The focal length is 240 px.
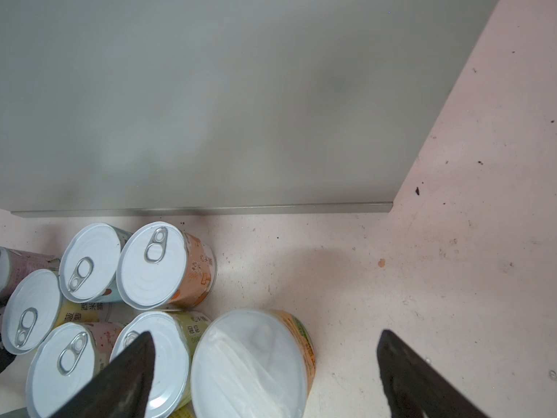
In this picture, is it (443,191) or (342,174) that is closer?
(342,174)

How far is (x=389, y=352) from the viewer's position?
0.089 m

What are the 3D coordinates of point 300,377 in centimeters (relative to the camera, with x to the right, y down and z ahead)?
(1.3, 9.3, 14.7)

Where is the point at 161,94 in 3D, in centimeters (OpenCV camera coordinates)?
(-6.1, -5.5, 12.2)

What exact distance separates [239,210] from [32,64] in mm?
194

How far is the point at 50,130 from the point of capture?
0.500ft

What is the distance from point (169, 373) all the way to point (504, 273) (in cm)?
28.1

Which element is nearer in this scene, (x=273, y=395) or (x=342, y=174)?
(x=273, y=395)

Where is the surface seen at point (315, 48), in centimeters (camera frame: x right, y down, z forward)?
(1.4, -6.0, 9.7)

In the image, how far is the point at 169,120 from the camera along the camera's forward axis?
14.0 centimetres

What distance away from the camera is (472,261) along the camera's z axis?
0.731 ft

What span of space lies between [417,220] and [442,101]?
146mm

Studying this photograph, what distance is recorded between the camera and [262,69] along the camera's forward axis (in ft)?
0.350

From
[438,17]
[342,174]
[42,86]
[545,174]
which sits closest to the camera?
[438,17]

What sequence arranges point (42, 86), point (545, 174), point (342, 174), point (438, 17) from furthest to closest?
point (545, 174) → point (342, 174) → point (42, 86) → point (438, 17)

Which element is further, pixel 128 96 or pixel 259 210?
pixel 259 210

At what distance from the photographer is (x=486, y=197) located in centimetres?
23.7

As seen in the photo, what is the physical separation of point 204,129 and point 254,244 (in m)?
0.148

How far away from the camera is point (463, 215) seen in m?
0.236

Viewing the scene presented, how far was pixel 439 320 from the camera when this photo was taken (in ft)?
0.702

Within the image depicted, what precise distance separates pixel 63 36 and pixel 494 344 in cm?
32.2

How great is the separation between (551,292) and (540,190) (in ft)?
0.268

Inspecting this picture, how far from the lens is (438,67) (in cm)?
10.3
